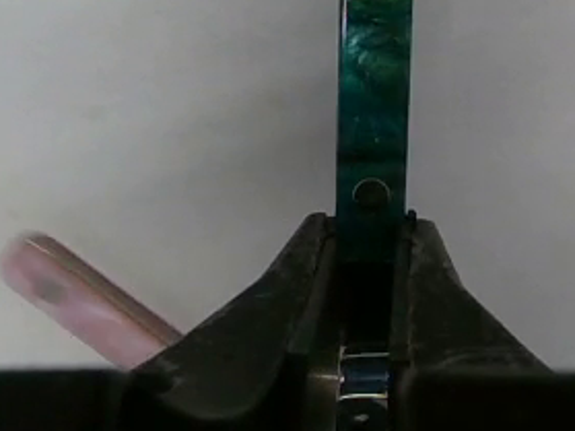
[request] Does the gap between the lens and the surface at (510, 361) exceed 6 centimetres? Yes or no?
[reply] Yes
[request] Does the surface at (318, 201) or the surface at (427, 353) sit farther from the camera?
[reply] The surface at (318, 201)
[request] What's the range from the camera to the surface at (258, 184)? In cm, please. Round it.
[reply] Roughly 19 centimetres
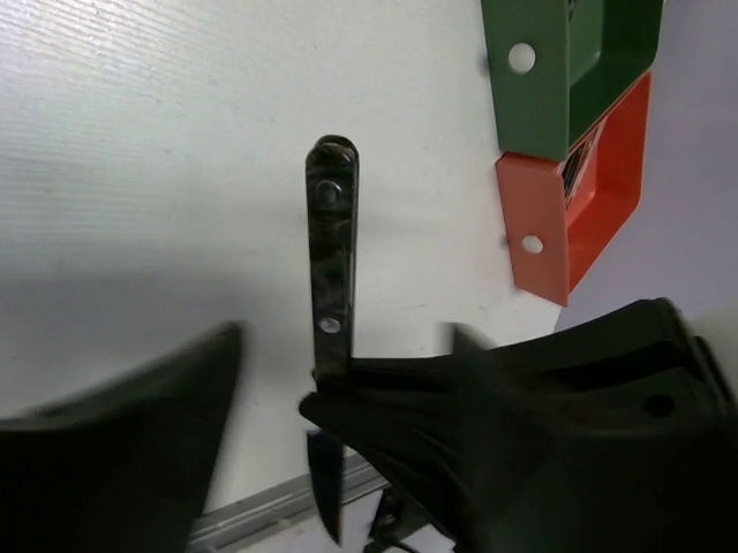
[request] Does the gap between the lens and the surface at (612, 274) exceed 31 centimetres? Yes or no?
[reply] Yes
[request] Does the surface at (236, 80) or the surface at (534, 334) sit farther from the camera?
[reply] The surface at (534, 334)
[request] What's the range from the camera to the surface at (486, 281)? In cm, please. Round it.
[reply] Roughly 51 centimetres
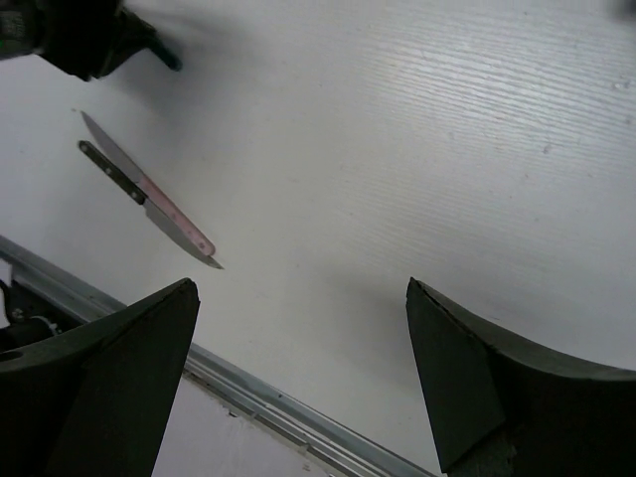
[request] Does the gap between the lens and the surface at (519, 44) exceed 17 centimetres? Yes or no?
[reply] Yes
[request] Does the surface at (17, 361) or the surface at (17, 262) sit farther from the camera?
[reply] The surface at (17, 262)
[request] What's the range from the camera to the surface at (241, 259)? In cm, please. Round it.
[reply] Roughly 39 centimetres
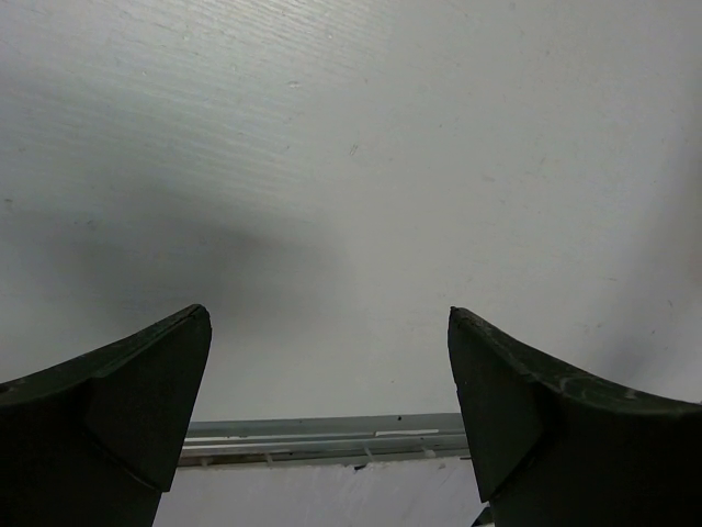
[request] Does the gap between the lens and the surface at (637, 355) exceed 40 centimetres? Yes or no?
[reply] Yes
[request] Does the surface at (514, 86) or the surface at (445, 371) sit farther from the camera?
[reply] The surface at (445, 371)
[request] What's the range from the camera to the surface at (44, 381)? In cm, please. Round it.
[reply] Roughly 8 centimetres
